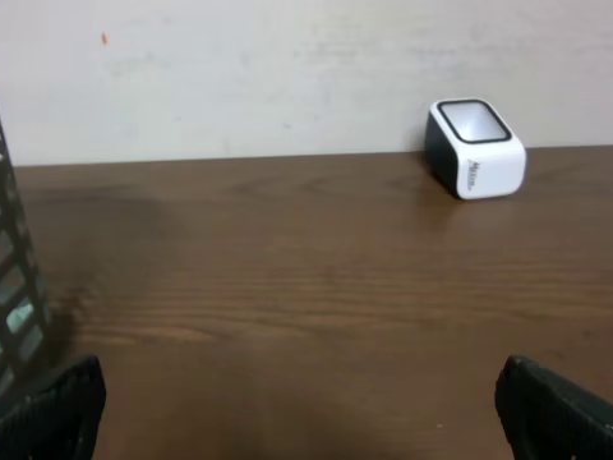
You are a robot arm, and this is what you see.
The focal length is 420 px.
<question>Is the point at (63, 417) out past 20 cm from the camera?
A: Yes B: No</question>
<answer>B</answer>
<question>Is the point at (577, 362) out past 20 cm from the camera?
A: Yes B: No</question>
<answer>A</answer>
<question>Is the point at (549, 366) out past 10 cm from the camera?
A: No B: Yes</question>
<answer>B</answer>
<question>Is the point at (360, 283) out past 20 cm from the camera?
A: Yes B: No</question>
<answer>A</answer>
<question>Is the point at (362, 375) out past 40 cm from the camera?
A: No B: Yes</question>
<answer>A</answer>
